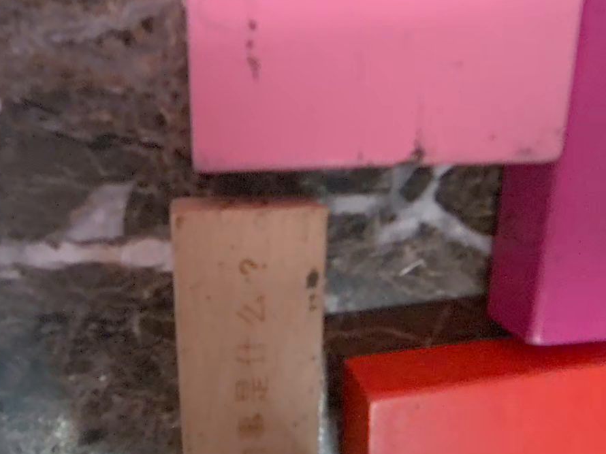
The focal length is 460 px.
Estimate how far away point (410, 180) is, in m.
0.089
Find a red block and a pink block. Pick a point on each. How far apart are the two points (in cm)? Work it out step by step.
Red block: pixel (496, 424), depth ≈ 8.8 cm
Pink block: pixel (364, 56), depth ≈ 6.7 cm
Gap across the image ≈ 6.5 cm
Depth gap = 8.8 − 6.7 = 2.1 cm
Straight-line distance = √(gap across the image² + depth gap²) = √(6.5² + 2.1²) = 6.8 cm
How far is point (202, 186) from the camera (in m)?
0.084
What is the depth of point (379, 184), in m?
0.088
